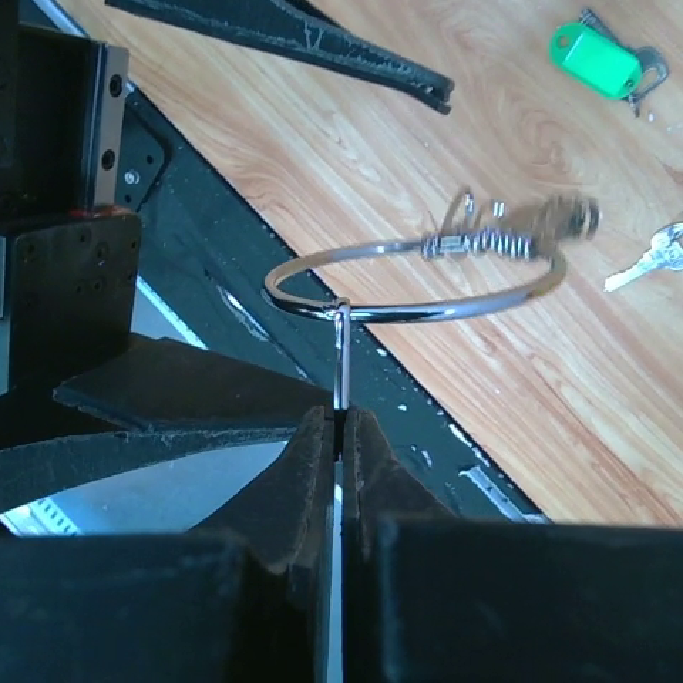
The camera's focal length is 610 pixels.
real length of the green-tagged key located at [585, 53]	48 millimetres
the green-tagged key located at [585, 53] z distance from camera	302 millimetres
